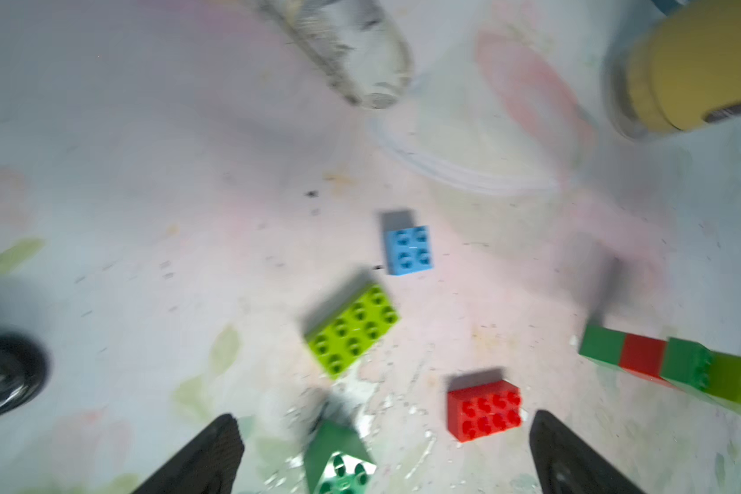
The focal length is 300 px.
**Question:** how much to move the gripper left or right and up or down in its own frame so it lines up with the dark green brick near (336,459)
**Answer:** left: 0.030 m, down: 0.110 m

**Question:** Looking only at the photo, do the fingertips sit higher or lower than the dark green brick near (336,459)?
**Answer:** higher

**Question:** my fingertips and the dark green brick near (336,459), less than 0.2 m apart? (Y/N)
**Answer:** Y

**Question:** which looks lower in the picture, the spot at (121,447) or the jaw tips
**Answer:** the spot at (121,447)

